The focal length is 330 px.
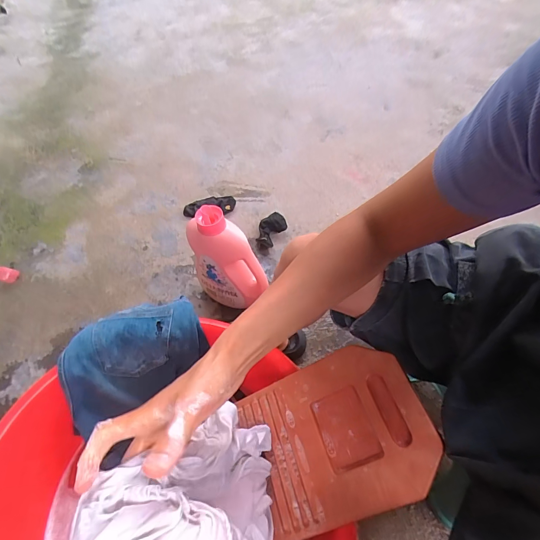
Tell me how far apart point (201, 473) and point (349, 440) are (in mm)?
244

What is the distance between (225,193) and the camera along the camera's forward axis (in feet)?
3.785

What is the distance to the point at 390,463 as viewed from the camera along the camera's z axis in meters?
0.411

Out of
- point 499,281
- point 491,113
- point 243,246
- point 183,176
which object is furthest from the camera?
point 183,176

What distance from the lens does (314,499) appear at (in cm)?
43.6

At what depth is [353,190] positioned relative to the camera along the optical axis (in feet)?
3.770

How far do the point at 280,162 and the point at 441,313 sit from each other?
3.075 ft

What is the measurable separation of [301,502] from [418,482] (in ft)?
0.514

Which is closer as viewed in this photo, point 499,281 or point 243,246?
point 499,281

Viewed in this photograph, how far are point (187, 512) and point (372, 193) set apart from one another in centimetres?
110.8

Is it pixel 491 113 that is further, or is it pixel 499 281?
pixel 499 281

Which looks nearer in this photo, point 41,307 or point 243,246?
point 243,246

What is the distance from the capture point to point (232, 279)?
0.774m

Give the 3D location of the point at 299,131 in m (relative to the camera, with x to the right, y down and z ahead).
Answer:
(0.116, -0.550, 1.288)

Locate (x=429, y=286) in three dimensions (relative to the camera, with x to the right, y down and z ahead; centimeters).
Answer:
(19.2, 2.0, 39.2)

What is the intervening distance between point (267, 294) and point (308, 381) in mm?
240

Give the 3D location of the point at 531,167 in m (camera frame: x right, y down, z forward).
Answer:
(0.169, -0.066, 0.210)

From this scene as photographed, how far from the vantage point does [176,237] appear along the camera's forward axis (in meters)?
1.062

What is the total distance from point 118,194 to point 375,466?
1155mm

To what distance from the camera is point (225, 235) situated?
69.2cm

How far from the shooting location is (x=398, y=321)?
1.404 ft

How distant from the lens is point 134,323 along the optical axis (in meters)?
0.592

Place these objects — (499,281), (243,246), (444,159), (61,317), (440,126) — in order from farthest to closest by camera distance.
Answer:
(440,126)
(61,317)
(243,246)
(499,281)
(444,159)
